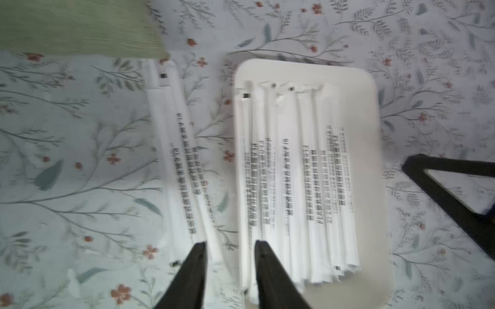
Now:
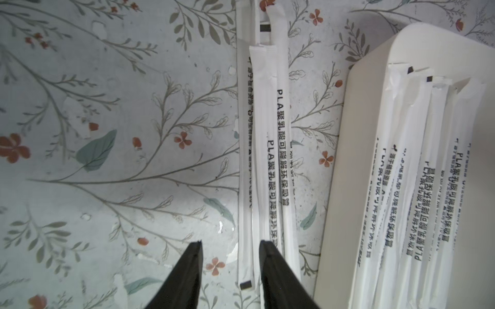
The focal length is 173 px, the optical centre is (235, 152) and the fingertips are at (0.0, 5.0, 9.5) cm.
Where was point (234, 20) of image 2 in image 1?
[143, 74]
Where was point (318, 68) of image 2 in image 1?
[210, 94]
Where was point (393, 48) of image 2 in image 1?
[236, 76]
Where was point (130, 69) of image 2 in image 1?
[71, 117]
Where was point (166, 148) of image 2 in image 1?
[101, 167]
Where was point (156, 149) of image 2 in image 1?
[94, 168]
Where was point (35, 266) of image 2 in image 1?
[4, 270]
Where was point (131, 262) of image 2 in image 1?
[80, 257]
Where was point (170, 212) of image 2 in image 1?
[108, 213]
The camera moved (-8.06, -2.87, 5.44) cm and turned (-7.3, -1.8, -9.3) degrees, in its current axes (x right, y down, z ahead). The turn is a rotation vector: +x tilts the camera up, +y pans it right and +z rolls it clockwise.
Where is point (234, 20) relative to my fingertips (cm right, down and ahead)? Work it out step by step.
Match in image 1: (143, 74)
Lens distortion: small
With the camera's turn undone = (143, 74) rotated by (7.3, 1.8, 9.3) degrees = (160, 33)
Shift in x = 160 - 234 = -74 px
Pixels from centre = 160 - 235 = -75 px
Depth = (focal length × move right - pixels from centre × move ahead) / shift = (173 × (-8.06) - (-75) × 5.44) / (-74) = (-1394.38 - (-408)) / (-74) = -986.38 / (-74) = 13.3 cm
Right of the camera ≈ 0.0 cm
Down from the camera ≈ -9.6 cm
From the fingertips = (right, down, depth) - fingertips = (0.0, -9.6, 13.3) - (0.0, 5.0, 9.5) = (0.0, -14.6, 3.8) cm
Is that point where the fingertips would close? no
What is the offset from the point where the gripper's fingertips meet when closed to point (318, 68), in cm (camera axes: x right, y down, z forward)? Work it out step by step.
Match in image 1: (210, 94)
Lens distortion: small
With the camera's turn undone = (210, 94) rotated by (7.3, 1.8, 9.3) degrees = (226, 65)
Shift in x = 226 - 318 = -92 px
Pixels from centre = 226 - 235 = -9 px
Depth = (focal length × move right - pixels from centre × move ahead) / shift = (173 × (-8.06) - (-9) × 5.44) / (-92) = (-1394.38 - (-48.96)) / (-92) = -1345.42 / (-92) = 14.6 cm
Right of the camera ≈ 7.0 cm
Down from the camera ≈ -6.7 cm
From the fingertips = (right, down, depth) - fingertips = (7.0, -6.7, 14.6) - (0.0, 5.0, 9.5) = (7.0, -11.7, 5.1) cm
Is that point where the fingertips would close? no
